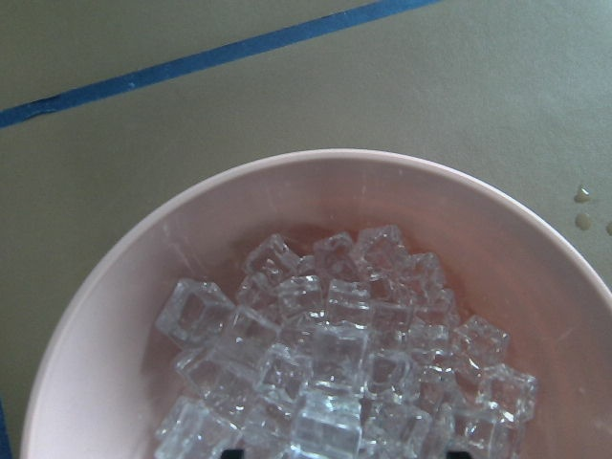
- Of two statements, 'the ice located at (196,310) is left of the centre' and 'the ice is right of the centre', which is true, the first or the second?
[a] the first [b] the second
- [a] the first
- Which half of the frame is the worse place to drop a tool that must not touch the ice, right or left?
[a] left [b] right
- [a] left
